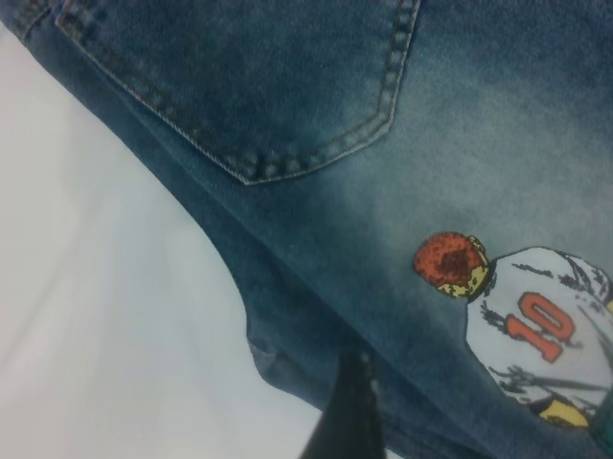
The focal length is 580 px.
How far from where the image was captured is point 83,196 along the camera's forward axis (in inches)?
10.89
